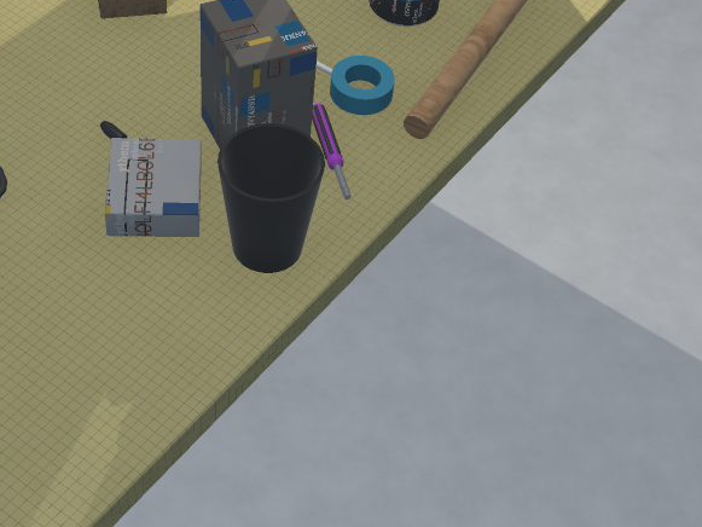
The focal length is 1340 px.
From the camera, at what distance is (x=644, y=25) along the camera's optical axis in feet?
8.57

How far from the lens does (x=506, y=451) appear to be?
1.98 meters

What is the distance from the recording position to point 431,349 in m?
2.08

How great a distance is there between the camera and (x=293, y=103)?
1.08 meters

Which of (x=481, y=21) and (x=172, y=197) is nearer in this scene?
(x=172, y=197)

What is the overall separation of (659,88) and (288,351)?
0.92 m

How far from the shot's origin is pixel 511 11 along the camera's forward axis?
4.107ft

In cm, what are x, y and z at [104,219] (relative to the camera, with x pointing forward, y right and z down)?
(108.1, -19.9, -3.6)

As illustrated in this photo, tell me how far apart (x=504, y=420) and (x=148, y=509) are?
544 millimetres

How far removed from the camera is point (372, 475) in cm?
193.2

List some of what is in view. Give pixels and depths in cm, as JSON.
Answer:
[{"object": "screwdriver", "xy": [330, 145], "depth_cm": 113.4}, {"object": "cup", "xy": [270, 174], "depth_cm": 105.8}]

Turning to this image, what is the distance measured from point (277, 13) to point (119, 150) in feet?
0.56

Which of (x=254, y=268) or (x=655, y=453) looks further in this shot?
(x=655, y=453)

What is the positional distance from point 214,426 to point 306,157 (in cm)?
100.0

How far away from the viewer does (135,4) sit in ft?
4.02

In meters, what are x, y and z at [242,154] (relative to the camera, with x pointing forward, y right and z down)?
(1.032, -0.084, -0.084)

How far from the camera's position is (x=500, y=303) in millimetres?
2151

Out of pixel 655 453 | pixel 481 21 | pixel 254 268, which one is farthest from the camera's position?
pixel 655 453
